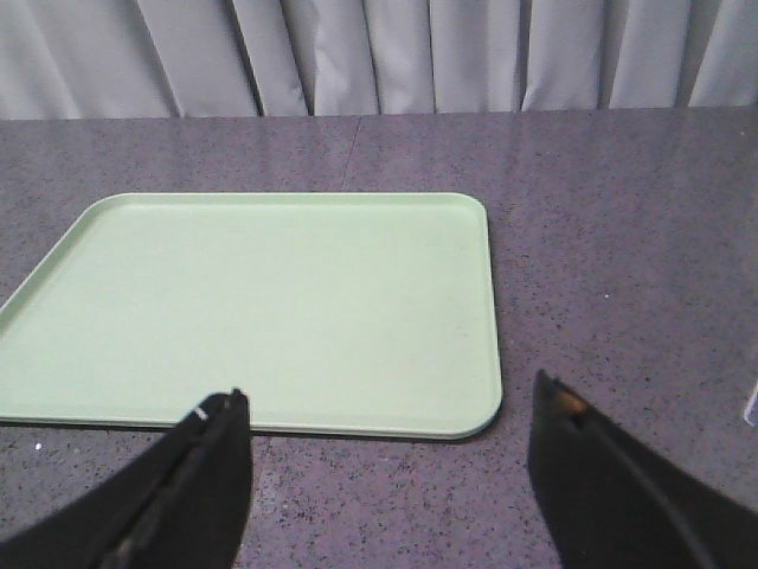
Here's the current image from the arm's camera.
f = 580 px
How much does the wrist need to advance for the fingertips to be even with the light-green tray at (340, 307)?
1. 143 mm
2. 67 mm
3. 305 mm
3
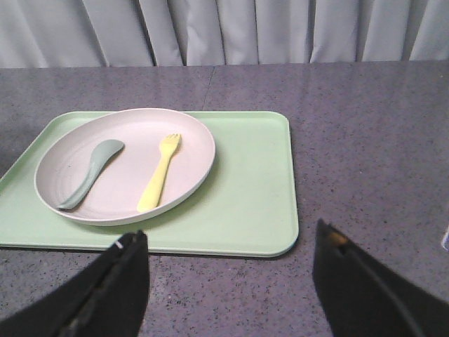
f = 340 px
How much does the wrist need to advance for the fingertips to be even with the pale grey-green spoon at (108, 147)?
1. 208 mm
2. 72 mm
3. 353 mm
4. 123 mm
3
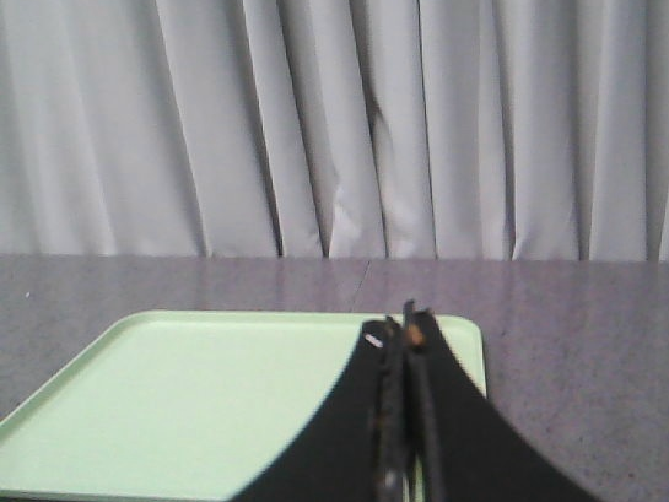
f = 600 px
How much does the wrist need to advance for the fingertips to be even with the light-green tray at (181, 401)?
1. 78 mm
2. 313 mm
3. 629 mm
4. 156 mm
2
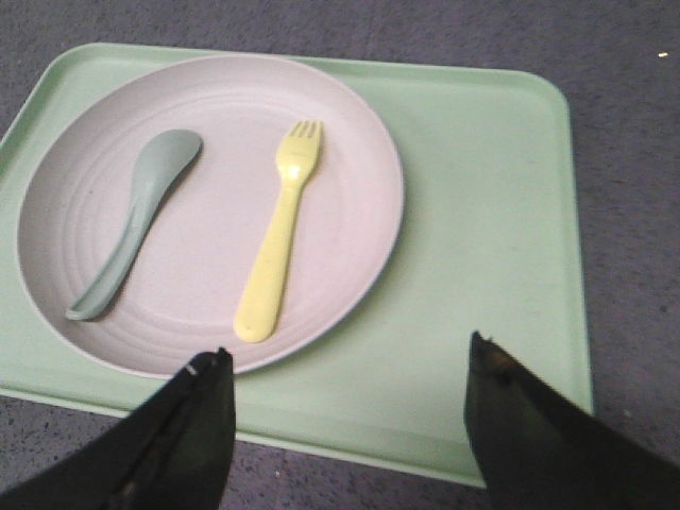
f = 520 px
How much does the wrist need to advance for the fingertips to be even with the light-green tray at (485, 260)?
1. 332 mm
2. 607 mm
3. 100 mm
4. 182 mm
4
